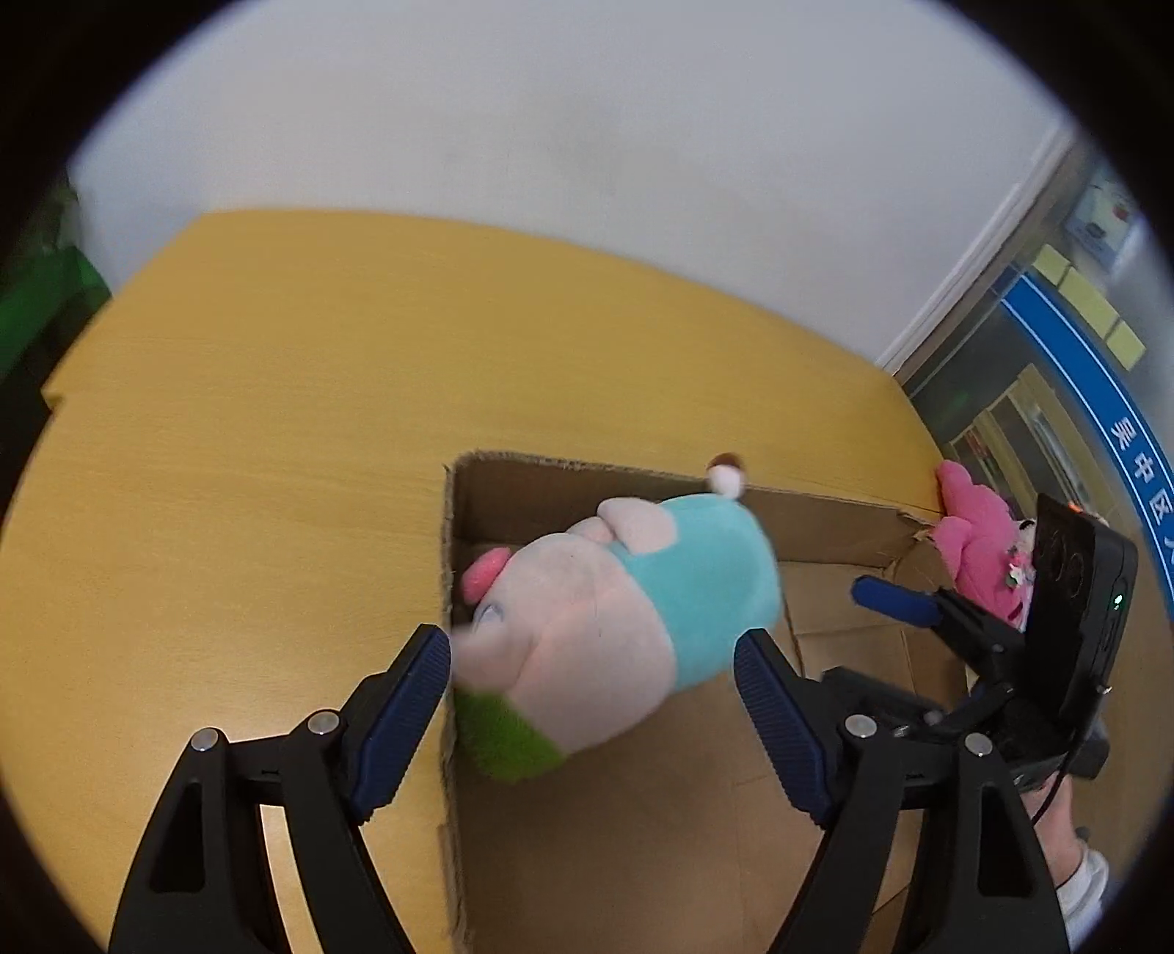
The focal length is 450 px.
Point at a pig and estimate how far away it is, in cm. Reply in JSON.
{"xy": [624, 624], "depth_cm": 17.8}
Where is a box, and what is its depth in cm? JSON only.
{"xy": [830, 529], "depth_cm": 34.2}
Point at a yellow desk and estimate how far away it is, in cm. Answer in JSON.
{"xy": [257, 441], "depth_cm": 25.4}
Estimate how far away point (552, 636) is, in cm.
16.9
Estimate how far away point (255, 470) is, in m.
0.243
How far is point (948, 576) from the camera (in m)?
0.335
